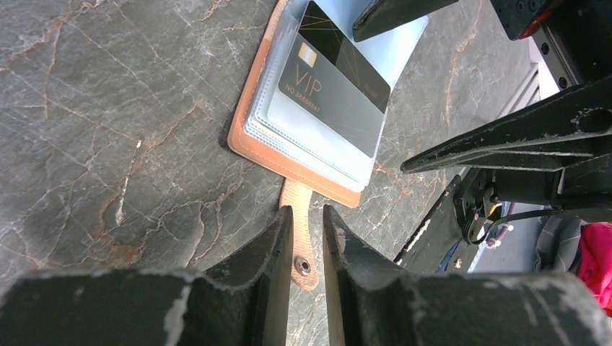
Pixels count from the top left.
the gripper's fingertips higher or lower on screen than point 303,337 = higher
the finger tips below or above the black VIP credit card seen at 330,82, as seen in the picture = below
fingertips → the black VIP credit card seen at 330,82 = 7 cm
